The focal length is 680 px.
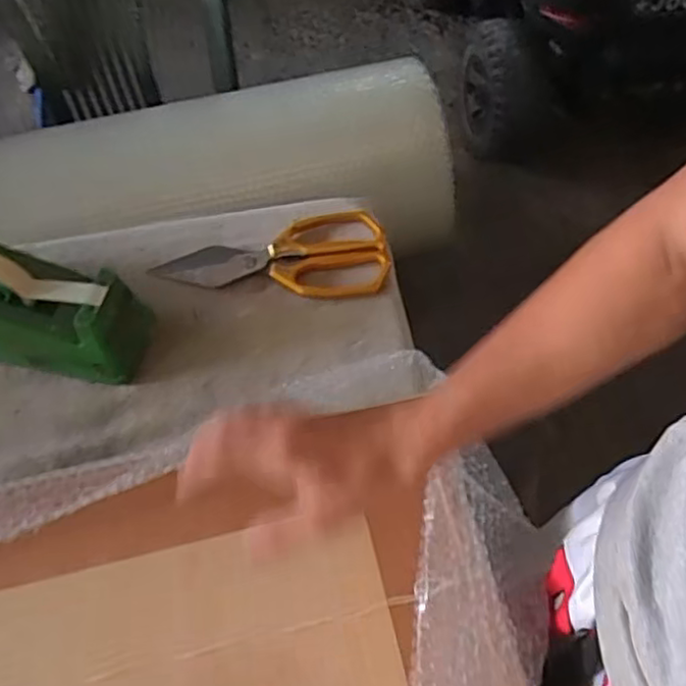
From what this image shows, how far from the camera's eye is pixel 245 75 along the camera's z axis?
6.754ft

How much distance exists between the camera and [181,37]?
1944 mm

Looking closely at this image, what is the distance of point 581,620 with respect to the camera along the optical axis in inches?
17.47

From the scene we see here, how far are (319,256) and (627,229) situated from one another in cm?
34.8

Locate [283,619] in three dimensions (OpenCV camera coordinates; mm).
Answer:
(-42, 197, 483)

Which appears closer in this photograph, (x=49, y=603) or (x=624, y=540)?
(x=624, y=540)

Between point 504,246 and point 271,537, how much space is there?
4.720 feet

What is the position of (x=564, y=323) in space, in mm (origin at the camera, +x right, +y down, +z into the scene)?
(130, -11, 392)

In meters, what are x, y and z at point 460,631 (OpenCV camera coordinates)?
(0.081, 0.198, 0.458)

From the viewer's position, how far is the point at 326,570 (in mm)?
494

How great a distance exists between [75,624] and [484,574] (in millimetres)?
294

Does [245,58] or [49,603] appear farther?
[245,58]

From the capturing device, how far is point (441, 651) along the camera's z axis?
450 mm

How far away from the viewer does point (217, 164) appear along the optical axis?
88.9 cm

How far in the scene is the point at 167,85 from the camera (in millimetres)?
2039

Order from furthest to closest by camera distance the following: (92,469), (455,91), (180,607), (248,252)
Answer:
(455,91), (248,252), (92,469), (180,607)

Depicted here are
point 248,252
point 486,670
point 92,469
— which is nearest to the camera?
point 486,670

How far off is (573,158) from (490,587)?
143.9 cm

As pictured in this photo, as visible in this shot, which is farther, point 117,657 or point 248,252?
point 248,252

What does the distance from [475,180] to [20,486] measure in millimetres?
1431

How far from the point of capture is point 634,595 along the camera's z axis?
0.355m

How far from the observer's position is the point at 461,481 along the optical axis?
0.512 metres

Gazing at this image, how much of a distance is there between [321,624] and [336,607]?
0.016 m
